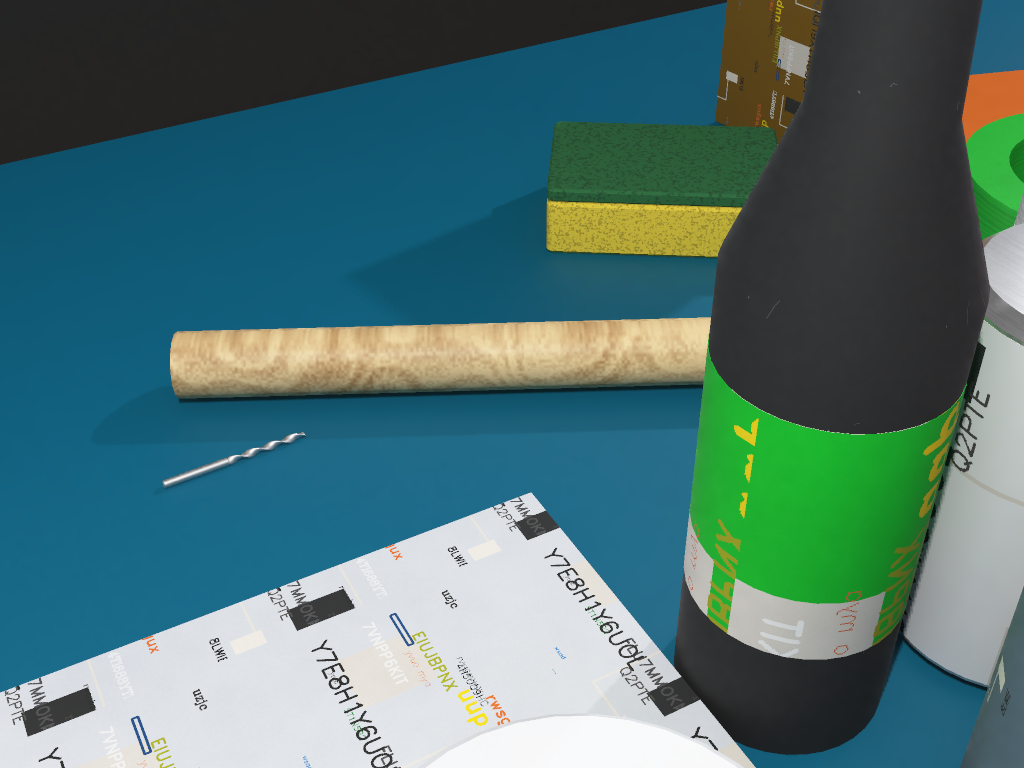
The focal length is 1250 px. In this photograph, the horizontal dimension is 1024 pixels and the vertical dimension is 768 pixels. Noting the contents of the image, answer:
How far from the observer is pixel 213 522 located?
417 mm

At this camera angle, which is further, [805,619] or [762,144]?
[762,144]

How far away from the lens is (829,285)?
0.257 metres

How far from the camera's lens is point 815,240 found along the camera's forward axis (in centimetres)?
25.6

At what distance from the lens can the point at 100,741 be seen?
335 mm

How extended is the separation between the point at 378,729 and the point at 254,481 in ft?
0.407

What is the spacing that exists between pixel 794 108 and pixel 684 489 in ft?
0.835

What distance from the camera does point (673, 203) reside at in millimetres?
527

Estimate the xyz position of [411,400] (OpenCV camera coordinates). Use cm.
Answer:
(-3.8, 0.6, 46.8)

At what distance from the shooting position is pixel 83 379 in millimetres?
479

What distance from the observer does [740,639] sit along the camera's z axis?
0.323 m

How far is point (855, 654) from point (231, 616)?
0.584 ft

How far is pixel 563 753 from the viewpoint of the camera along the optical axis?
0.623 feet

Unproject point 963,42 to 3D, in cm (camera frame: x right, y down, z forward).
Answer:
(8.6, -6.5, 23.7)

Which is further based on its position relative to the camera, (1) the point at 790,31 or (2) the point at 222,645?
(1) the point at 790,31

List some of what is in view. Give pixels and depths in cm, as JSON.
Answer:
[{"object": "sponge", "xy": [650, 186], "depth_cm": 53.0}]

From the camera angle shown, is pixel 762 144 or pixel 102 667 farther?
pixel 762 144

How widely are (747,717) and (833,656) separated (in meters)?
0.034
